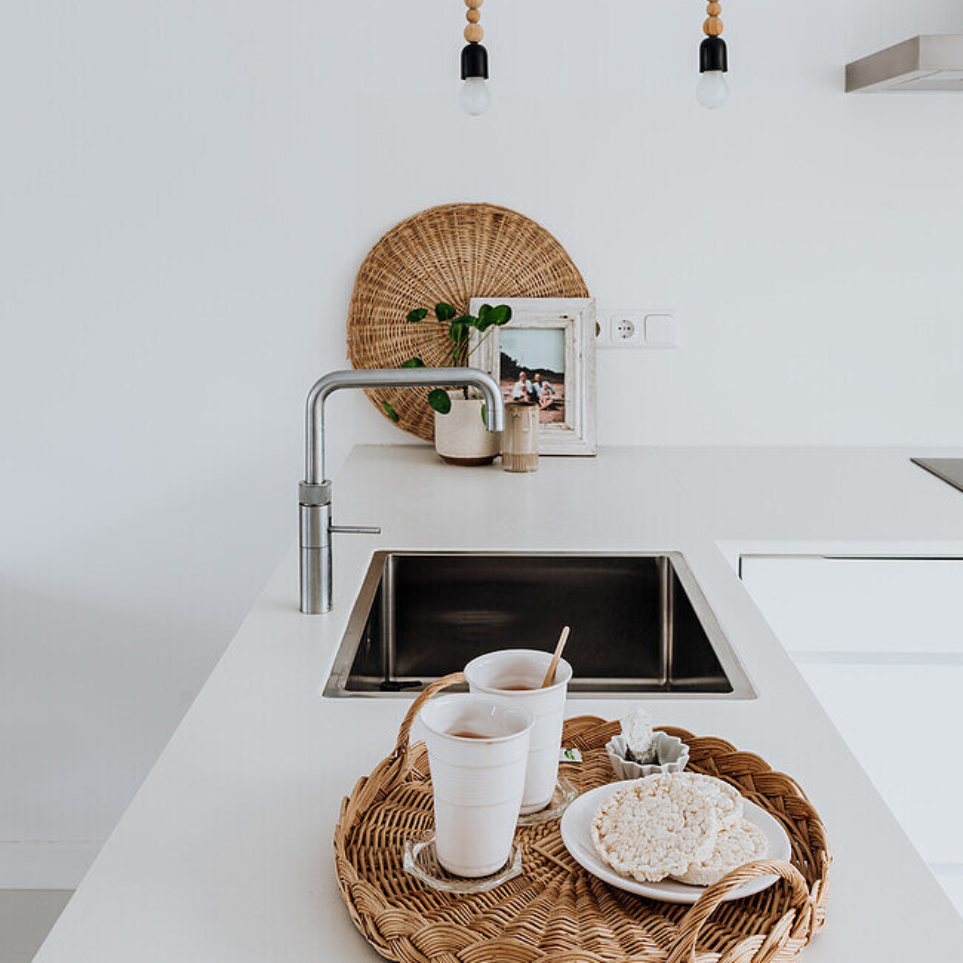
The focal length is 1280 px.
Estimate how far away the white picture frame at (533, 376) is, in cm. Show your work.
Opposite edges: (541, 298), (541, 455)
Real size ≈ 30.7 cm
Apparent size = 455 - 298 = 157 px
Depth = focal length · real size / apparent size = 1280 · 30.7 / 157 = 250.3 cm
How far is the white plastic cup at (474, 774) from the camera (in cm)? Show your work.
Opposite edges: (469, 693), (469, 879)
Real size ≈ 13.0 cm
Apparent size = 879 - 693 = 186 px
Depth = focal length · real size / apparent size = 1280 · 13.0 / 186 = 89.5 cm
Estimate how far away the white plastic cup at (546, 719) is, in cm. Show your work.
Opposite edges: (481, 655), (544, 808)
Real size ≈ 13.4 cm
Apparent size = √((544 - 481)² + (808 - 655)²) = 165 px
Depth = focal length · real size / apparent size = 1280 · 13.4 / 165 = 104.0 cm
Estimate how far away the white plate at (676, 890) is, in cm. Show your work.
Opposite edges: (561, 834), (790, 858)
Real size ≈ 16.6 cm
Apparent size = √((790 - 561)² + (858 - 834)²) = 230 px
Depth = focal length · real size / apparent size = 1280 · 16.6 / 230 = 92.4 cm
